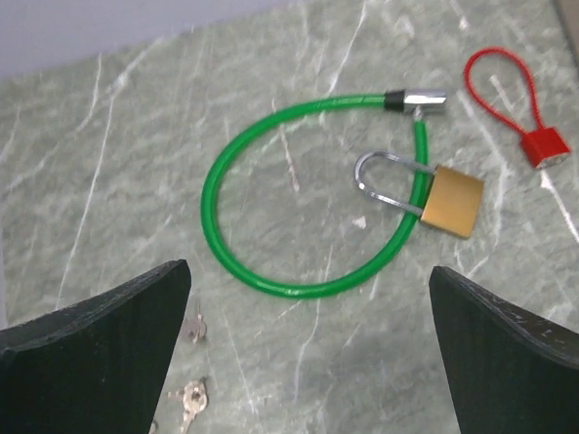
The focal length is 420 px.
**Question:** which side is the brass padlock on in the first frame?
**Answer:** Right.

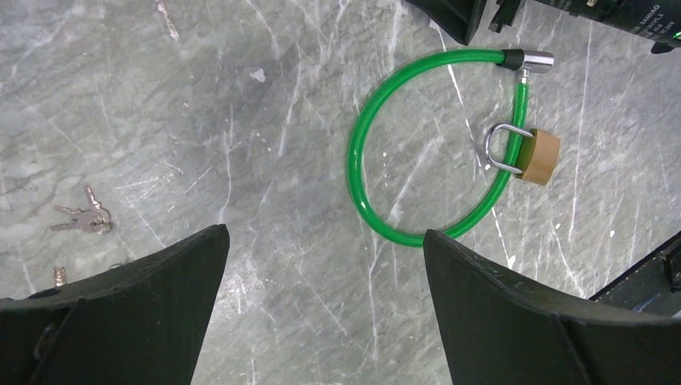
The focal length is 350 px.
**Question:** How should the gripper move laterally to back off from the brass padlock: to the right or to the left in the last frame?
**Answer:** Left.

